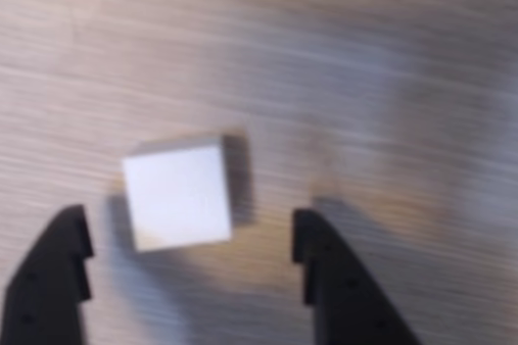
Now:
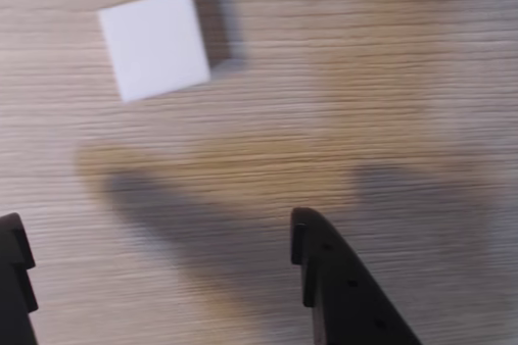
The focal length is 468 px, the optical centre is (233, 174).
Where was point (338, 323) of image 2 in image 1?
on the gripper
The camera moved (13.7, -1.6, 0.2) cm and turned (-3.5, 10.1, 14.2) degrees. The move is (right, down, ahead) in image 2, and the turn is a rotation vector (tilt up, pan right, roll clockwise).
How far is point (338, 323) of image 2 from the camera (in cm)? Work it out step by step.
In image 1: it moves with the camera, so can't triangulate
Depth by eye ≈ 8.4 cm
